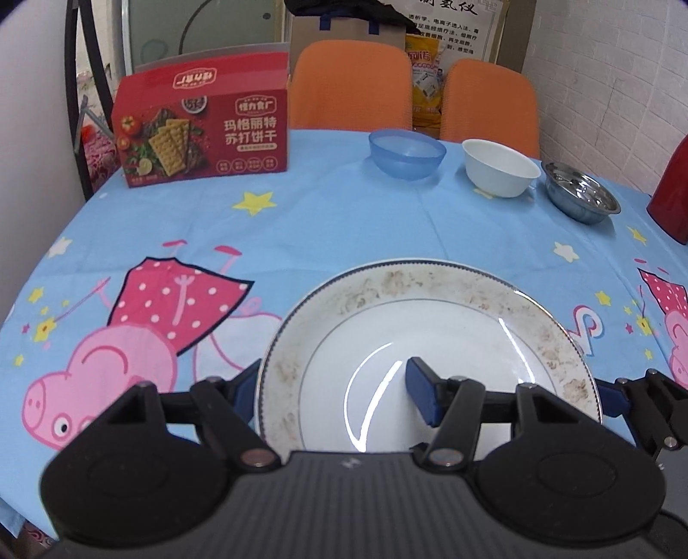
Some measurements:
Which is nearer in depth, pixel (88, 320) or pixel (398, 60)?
Pixel (88, 320).
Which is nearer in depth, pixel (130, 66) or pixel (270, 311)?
Pixel (270, 311).
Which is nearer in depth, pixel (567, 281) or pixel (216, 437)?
Pixel (216, 437).
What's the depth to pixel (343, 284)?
16.7 cm.
